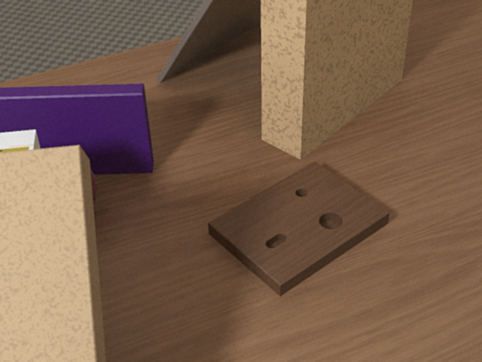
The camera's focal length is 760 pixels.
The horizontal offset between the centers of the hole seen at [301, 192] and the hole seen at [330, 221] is 1.0 in.
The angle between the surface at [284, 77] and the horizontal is 90°.
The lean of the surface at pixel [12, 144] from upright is 90°.
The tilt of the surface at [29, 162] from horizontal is 39°.
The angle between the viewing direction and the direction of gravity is 49°.
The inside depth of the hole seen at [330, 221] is 0.2 in.
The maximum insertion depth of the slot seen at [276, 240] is 0.2 in.
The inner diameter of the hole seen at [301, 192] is 0.3 in.
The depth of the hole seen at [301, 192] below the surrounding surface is 0.2 in.
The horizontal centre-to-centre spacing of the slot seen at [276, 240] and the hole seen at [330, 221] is 1.3 in.
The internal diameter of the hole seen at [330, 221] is 0.5 in.
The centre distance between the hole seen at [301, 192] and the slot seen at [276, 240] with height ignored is 1.5 in.
